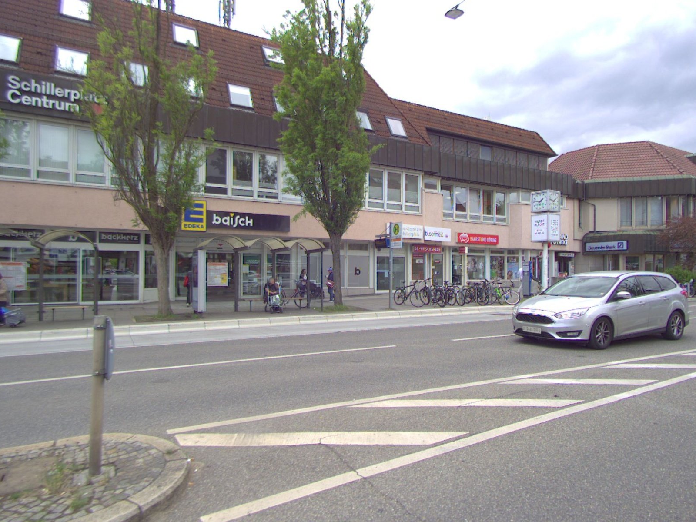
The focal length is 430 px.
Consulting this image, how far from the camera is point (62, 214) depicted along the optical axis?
655 inches

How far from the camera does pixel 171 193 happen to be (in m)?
14.0

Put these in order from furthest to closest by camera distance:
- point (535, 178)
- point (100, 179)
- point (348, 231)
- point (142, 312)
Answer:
1. point (535, 178)
2. point (348, 231)
3. point (100, 179)
4. point (142, 312)

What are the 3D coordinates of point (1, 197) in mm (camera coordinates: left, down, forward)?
(12854, -2261, 15706)

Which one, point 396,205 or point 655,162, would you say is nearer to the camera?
point 396,205

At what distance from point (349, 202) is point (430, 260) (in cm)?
1485

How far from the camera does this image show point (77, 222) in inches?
664

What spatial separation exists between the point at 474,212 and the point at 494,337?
21.6 m

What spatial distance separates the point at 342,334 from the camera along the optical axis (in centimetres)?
992

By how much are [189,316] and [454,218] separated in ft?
62.9

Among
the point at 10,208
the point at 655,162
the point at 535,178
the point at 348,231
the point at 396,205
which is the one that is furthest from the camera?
the point at 655,162

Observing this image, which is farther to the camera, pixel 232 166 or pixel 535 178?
pixel 535 178

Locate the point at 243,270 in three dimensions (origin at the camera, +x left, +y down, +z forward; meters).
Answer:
(5.42, 0.48, 22.15)

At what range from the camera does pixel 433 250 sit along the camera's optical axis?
2838cm

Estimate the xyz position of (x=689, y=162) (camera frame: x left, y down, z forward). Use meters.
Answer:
(-28.61, -7.90, 36.40)

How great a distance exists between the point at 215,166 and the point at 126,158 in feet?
22.2

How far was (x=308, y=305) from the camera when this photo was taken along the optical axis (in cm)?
1732

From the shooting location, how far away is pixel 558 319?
8597 millimetres

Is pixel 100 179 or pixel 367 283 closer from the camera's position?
pixel 100 179

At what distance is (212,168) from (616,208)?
31.0 meters

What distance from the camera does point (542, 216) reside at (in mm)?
21313

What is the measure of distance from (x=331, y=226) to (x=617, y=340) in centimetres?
1045

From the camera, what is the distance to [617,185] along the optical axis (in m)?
33.6
